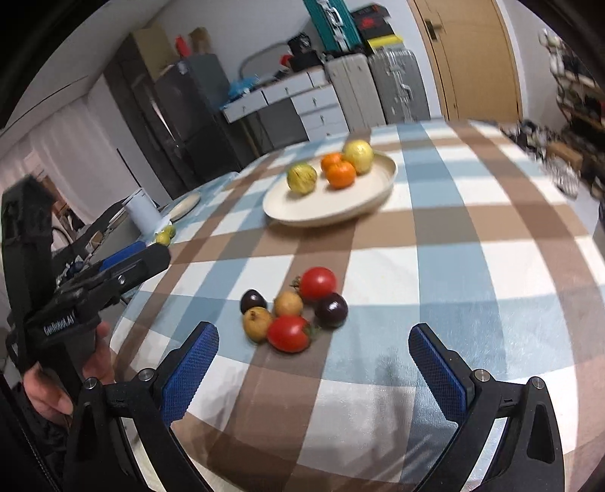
<question>depth from camera for the checked tablecloth at pixel (434,273)
Measure in centimeters. Roughly is fine. Number only.</question>
<answer>18</answer>
<question>Of the cream plate at pixel (302,206) and the tan fruit at pixel (257,323), which sits deeper in the scene?</question>
<answer>cream plate</answer>
<question>How far does the point at (433,435) lie from the point of view of this shot, in centimeters? Roughly is fine. Number only.</question>
<answer>10</answer>
<question>Which object, the dark plum at pixel (331,310) or the point at (328,434), has more distance to the camera?</question>
<answer>dark plum at pixel (331,310)</answer>
<question>Need depth of the point at (372,90) from the camera. Measure in centimeters. Roughly is fine. Number only.</question>
<answer>129</answer>
